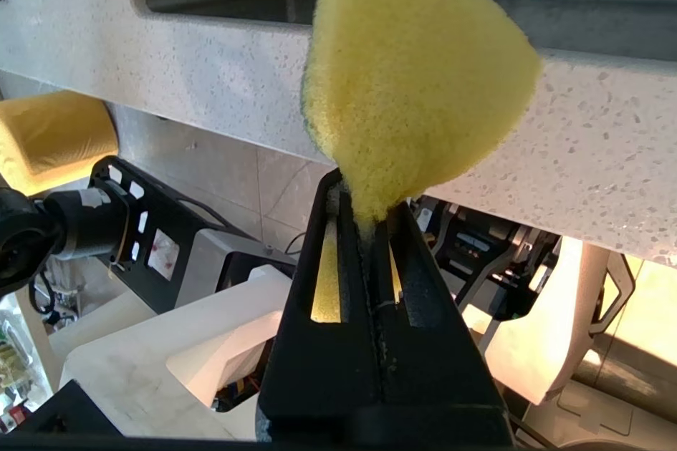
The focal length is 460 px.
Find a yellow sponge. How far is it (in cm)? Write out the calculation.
Position in the image: (49, 132)
Endpoints: (37, 96), (65, 182)
Size in pixels = √((65 − 37)² + (182 − 96)²) = 90 px
Actual size ≈ 38.6 cm
Depth = focal length × actual size / size in pixels = 460 × 38.6 / 90 = 197.3 cm
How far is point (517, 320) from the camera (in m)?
0.998
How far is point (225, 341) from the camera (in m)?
0.376
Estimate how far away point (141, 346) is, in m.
0.322
